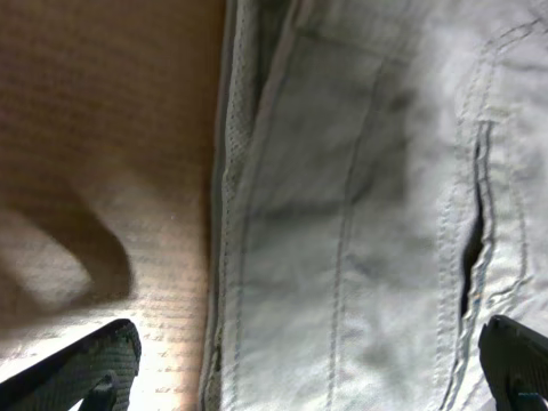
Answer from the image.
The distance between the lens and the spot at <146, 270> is 112 millimeters.
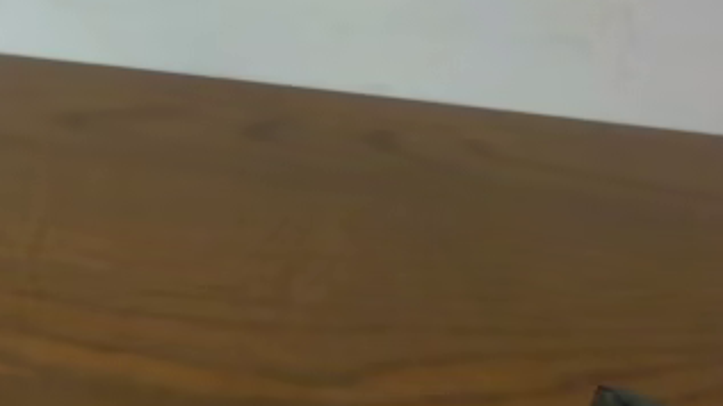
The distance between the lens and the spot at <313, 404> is 325 millimeters.
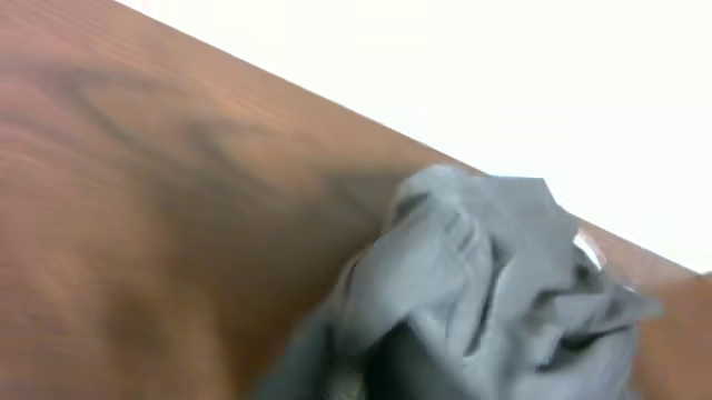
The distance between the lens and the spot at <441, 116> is 366 millimeters.
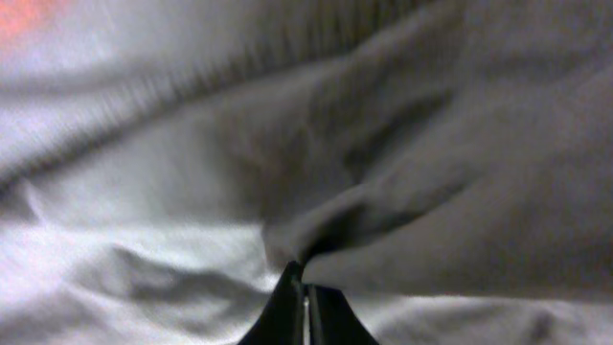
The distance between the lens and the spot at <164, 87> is 124 millimeters.
